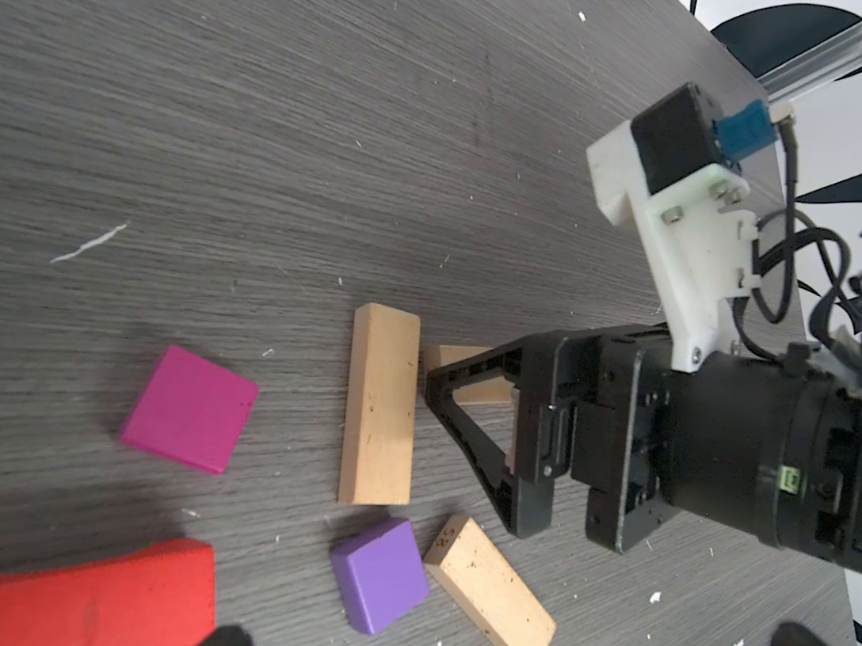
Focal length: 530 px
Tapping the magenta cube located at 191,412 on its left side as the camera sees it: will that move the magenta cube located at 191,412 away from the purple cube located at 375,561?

no

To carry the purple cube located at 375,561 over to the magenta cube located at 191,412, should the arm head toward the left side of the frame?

yes

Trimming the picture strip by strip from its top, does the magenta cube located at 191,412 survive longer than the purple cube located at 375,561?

no

